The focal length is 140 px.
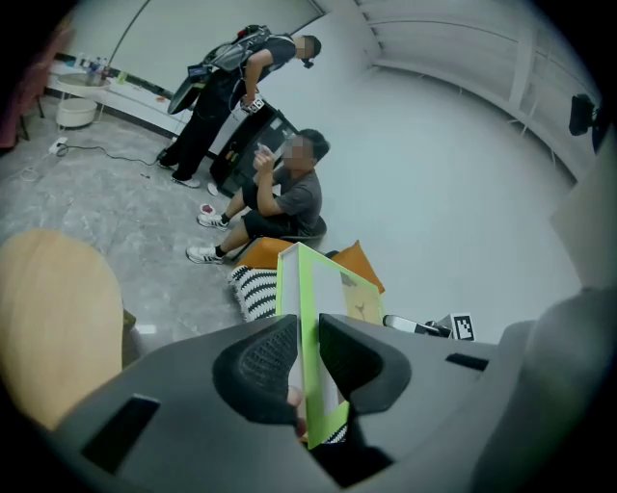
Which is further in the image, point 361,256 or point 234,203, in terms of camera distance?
point 234,203

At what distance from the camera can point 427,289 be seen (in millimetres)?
783

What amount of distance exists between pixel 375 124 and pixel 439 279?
1657 millimetres

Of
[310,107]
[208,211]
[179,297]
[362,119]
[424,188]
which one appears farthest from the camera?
[310,107]

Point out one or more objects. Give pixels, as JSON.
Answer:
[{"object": "book", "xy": [314, 326]}]

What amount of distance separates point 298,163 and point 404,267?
0.989m

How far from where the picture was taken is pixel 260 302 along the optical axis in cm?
66.0

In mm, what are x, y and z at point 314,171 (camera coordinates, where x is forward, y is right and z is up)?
(927, 51, 480)

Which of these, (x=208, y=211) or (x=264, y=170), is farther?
(x=208, y=211)

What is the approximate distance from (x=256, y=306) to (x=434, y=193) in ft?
4.606

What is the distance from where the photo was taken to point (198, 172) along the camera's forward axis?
1436mm

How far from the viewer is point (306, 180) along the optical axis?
87.7 cm

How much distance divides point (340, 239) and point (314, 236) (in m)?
0.277

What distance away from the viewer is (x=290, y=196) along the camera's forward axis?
83.5 cm

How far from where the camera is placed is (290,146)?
766 mm

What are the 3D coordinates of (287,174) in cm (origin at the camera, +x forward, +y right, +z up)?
(98.4, -13.9, 48.8)

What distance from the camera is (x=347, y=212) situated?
50.42 inches

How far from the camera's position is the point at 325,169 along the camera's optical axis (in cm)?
154.9
